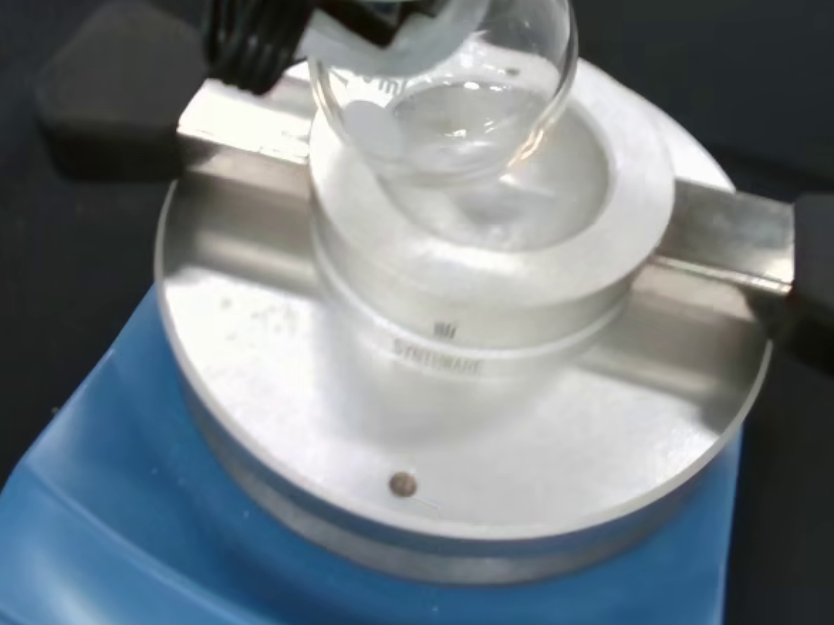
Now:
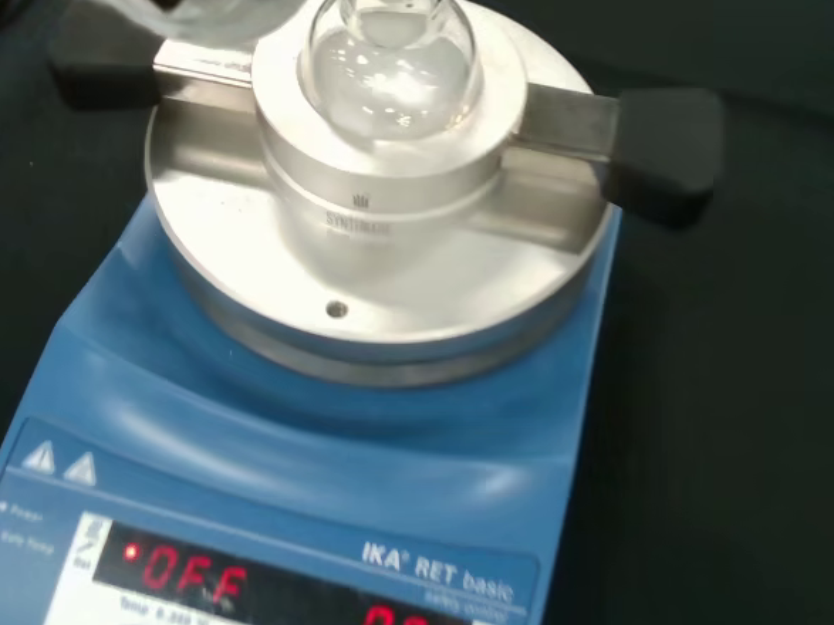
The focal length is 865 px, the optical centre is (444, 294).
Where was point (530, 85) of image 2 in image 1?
[677, 184]
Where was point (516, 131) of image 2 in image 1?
[658, 244]
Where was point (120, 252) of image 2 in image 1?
[112, 362]
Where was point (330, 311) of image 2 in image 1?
[393, 487]
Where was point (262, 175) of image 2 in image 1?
[309, 279]
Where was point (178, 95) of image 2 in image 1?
[207, 168]
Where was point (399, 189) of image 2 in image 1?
[500, 319]
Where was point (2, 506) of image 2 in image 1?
out of view
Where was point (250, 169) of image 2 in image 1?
[294, 270]
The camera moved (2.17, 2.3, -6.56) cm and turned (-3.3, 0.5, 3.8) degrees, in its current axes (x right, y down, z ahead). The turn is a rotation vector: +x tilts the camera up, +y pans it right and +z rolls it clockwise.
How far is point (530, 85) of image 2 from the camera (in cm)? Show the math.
In image 1: (677, 184)
Lens distortion: small
With the camera's turn undone = (677, 184) rotated by (3.3, -0.5, -3.8) degrees = (662, 118)
Shift in x = 662 − 530 = 132 px
Pixels from centre = 662 − 444 = 218 px
Depth = (focal length × move right − pixels from centre × move ahead) ÷ shift = (865 × 2.17 − 218 × (-6.56)) ÷ 132 = (1877.05 − (-1430.08)) ÷ 132 = 3307.13 ÷ 132 = 25.1 cm
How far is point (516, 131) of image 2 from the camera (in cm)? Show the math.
In image 1: (658, 244)
Lens distortion: small
With the camera's turn undone = (658, 244) rotated by (3.3, -0.5, -3.8) degrees = (646, 180)
Shift in x = 646 − 516 = 130 px
Pixels from centre = 646 − 444 = 202 px
Depth = (focal length × move right − pixels from centre × move ahead) ÷ shift = (865 × 2.17 − 202 × (-6.56)) ÷ 130 = (1877.05 − (-1325.12)) ÷ 130 = 3202.17 ÷ 130 = 24.6 cm
